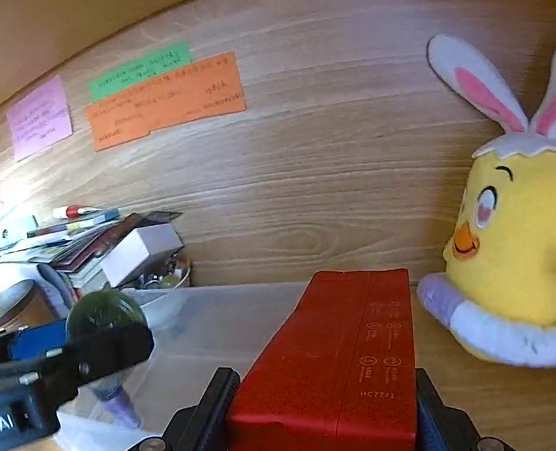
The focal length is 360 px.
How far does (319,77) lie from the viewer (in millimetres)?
322

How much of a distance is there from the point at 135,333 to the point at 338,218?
0.265m

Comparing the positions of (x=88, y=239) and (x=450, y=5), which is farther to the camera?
(x=88, y=239)

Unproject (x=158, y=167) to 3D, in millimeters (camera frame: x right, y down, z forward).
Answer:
(-139, -70, 405)

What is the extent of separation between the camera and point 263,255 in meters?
0.413

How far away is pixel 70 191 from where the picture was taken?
453 mm

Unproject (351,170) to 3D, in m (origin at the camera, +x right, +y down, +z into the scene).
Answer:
(0.071, -0.055, 0.351)

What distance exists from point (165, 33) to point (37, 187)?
310mm

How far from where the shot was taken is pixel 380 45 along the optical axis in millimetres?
294

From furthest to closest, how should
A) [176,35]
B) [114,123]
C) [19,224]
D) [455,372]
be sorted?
[19,224]
[114,123]
[176,35]
[455,372]

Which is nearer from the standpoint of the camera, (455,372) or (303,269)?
(455,372)

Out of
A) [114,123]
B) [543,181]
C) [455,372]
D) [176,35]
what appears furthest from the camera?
[114,123]

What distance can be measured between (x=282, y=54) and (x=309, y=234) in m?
0.190

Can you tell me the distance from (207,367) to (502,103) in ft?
1.144

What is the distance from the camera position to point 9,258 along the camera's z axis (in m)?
0.349

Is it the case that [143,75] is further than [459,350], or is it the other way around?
[143,75]

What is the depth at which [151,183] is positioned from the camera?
41.6cm

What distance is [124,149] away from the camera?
0.407 m

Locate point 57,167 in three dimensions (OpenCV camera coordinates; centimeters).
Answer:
(-31.2, -9.5, 44.3)

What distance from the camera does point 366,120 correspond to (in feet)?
1.074

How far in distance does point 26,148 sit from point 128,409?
0.418 m

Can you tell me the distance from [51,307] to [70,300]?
25 mm

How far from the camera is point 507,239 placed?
196 mm
